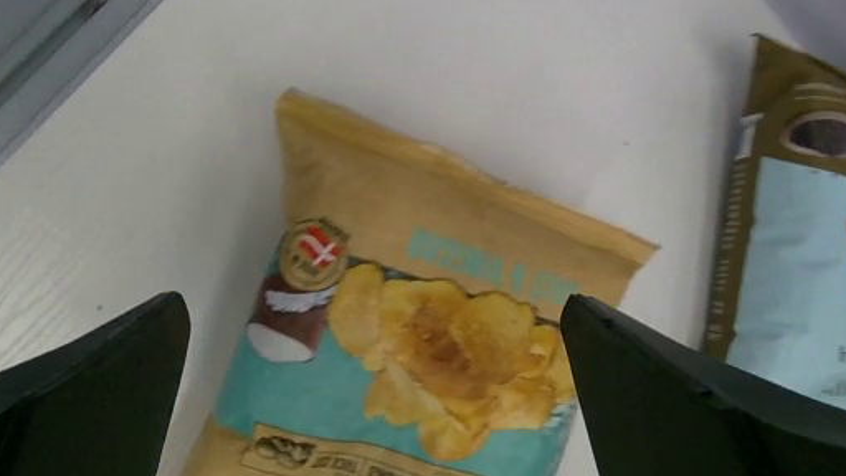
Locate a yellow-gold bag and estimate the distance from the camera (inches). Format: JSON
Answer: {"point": [402, 440], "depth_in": 11.1}
